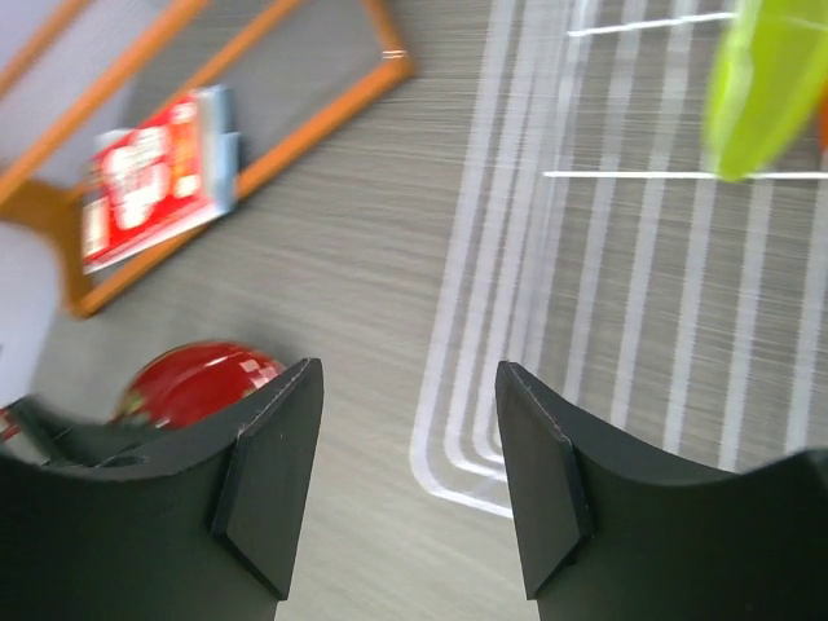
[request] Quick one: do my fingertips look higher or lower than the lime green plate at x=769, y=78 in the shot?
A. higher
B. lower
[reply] B
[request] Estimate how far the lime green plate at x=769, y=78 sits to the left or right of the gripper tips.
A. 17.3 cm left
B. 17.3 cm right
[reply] B
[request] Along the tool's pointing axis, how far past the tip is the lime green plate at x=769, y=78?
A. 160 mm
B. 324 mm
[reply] A
